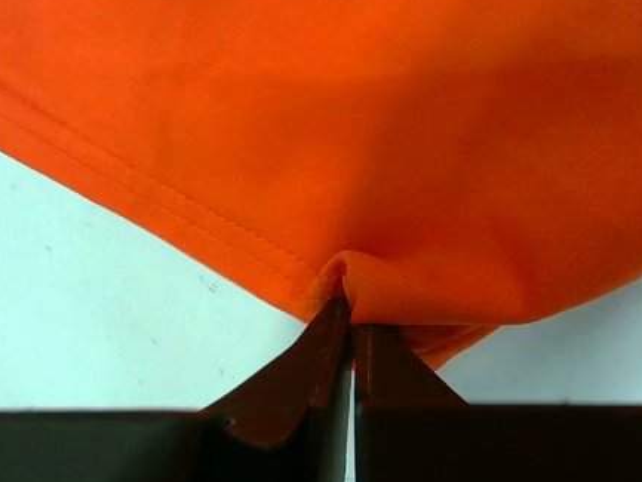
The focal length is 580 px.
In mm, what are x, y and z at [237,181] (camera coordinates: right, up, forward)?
(-21, 15, 150)

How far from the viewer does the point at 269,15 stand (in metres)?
0.123

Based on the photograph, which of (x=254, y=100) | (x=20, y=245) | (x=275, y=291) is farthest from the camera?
(x=20, y=245)

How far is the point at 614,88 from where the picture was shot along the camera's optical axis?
0.099 meters

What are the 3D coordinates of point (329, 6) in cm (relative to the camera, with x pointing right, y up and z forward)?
(0.2, 4.7, 11.6)

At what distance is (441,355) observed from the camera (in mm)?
137

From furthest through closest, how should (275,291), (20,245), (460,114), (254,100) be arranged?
(20,245)
(275,291)
(254,100)
(460,114)

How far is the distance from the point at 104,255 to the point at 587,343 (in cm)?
14.9

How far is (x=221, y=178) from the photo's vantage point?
15.3 cm

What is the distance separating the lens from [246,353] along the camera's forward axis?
0.192 m

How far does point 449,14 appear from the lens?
0.105m

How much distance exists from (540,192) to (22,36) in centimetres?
13.6

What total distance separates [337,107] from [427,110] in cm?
2.0

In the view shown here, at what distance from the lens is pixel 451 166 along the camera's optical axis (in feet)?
0.397

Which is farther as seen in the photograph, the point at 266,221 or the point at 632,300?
the point at 266,221

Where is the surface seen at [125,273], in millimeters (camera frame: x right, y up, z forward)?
(-63, -11, 196)

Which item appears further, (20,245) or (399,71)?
(20,245)

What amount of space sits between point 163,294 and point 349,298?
0.084 meters

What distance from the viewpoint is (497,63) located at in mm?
106

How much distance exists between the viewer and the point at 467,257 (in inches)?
4.94

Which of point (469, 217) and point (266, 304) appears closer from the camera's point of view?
point (469, 217)

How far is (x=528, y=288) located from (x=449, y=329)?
0.84 inches

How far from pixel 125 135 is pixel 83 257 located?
0.194 ft
